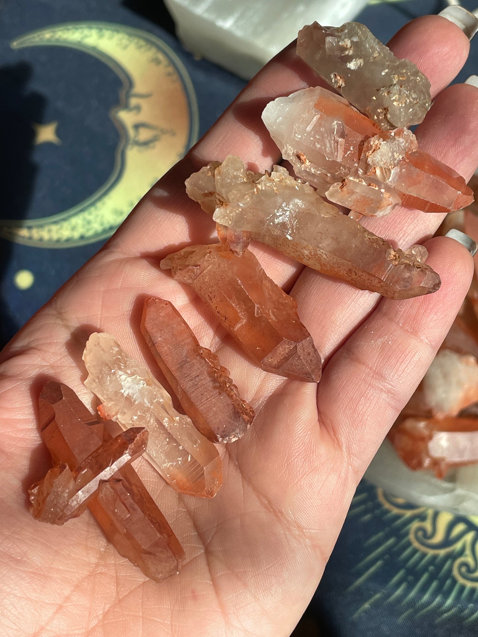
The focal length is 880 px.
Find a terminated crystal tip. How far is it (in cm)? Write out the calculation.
Location: (111, 494)
Edge pixels: (40, 394), (168, 576)
Span in the image = √((168 - 40)² + (576 - 394)²) = 223 px
Physical span ≈ 4.3 cm
Depth = focal length × physical span / span in the image = 880 × 4.3 / 223 = 17.0 cm
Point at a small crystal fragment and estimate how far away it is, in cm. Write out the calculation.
Location: (312, 230)
Edge pixels: (195, 173), (434, 290)
Span in the image = √((434 - 195)² + (290 - 173)²) = 266 px
Physical span ≈ 5.6 cm
Depth = focal length × physical span / span in the image = 880 × 5.6 / 266 = 18.5 cm
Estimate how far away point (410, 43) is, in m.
0.201
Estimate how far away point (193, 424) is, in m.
0.184
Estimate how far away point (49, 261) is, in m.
0.255
